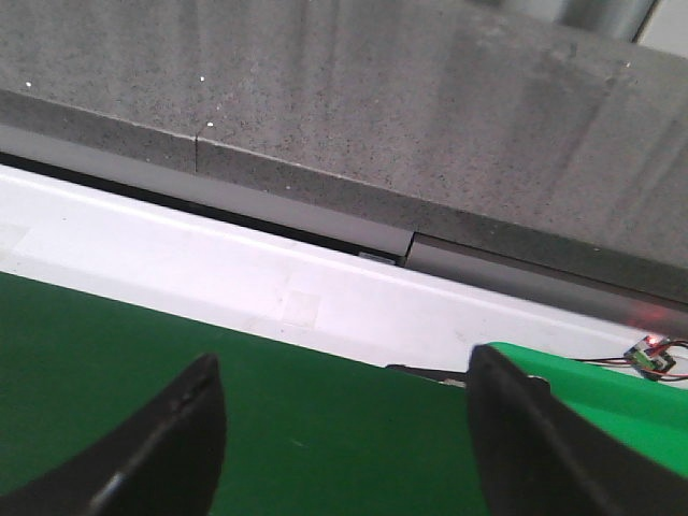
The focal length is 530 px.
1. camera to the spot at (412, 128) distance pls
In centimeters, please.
~57.7 centimeters
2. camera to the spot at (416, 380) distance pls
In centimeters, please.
~36.8 centimeters
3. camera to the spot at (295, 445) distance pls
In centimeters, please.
~31.9 centimeters
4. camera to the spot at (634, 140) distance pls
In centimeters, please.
~65.8 centimeters
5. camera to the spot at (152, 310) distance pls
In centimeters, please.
~36.9 centimeters
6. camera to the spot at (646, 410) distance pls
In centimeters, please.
~45.2 centimeters
